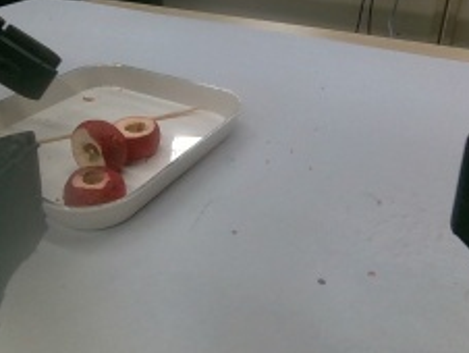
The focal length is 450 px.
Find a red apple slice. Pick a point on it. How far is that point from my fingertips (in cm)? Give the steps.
Where the fingertips would meet: at (240, 146), depth: about 11.2 cm
Red apple slice: at (94, 185), depth: about 21.4 cm
Ahead = object depth - fingertip depth = 21.4 - 11.2 = 10.2 cm
Right of the fingertips: about -6.1 cm
Down from the fingertips: about 2.5 cm
Straight-line distance = sqrt(ahead^2 + right^2 + down^2) = sqrt(10.2^2 + (-6.1)^2 + 2.5^2) = 12.1 cm
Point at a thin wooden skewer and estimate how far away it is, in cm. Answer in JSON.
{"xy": [187, 111], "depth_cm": 32.1}
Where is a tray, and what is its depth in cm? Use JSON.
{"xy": [100, 92], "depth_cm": 35.6}
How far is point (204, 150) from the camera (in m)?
0.264
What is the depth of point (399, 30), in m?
1.427
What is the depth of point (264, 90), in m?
0.354
